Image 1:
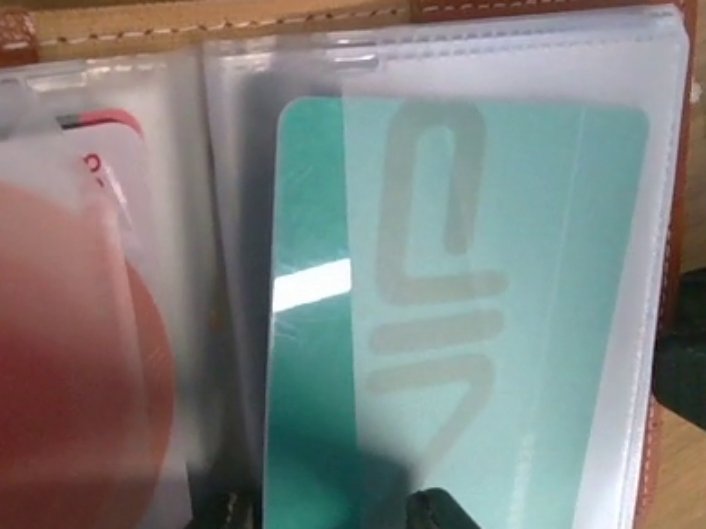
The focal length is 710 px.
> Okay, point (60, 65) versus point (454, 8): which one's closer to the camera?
point (60, 65)
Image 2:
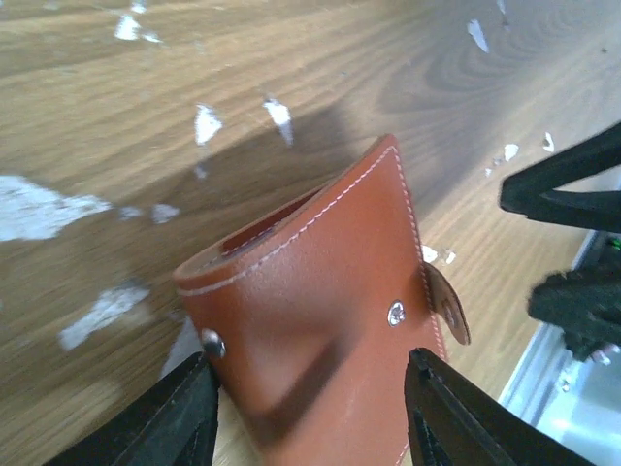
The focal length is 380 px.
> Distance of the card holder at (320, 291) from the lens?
approx. 9.7cm
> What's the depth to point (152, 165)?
approx. 8.9cm
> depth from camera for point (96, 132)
approx. 8.1cm
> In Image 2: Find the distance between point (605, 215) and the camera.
approx. 14.5cm
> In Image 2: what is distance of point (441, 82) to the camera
approx. 16.9cm
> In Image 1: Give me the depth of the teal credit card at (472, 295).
approx. 9.2cm
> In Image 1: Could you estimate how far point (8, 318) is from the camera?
approx. 6.5cm
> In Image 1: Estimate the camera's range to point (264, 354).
approx. 8.3cm
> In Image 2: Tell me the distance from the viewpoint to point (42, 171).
approx. 7.5cm
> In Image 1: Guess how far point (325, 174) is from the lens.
approx. 7.6cm
